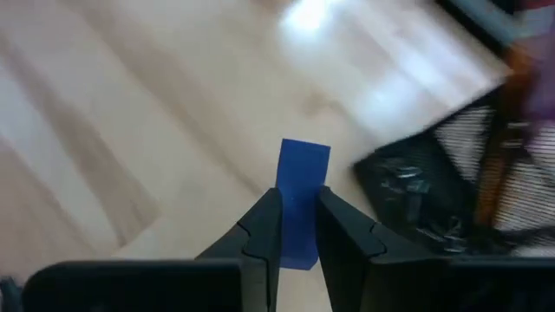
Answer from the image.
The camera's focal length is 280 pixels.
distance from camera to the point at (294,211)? 10.1 cm
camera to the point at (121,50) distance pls 23.1 cm
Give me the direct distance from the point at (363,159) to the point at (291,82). 9.7 cm
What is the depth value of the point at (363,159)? 23.2 cm
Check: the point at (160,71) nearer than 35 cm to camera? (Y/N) Y
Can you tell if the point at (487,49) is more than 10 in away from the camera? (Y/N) Y
